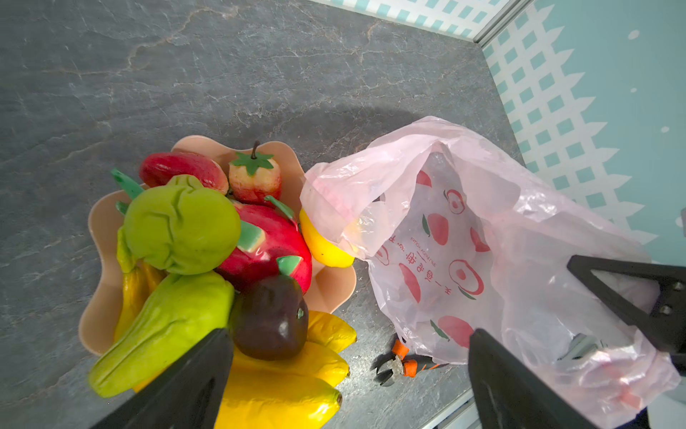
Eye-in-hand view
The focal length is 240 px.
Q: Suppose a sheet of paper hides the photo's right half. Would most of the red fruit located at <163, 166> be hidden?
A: no
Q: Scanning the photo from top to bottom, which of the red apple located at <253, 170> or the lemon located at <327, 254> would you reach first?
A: the red apple
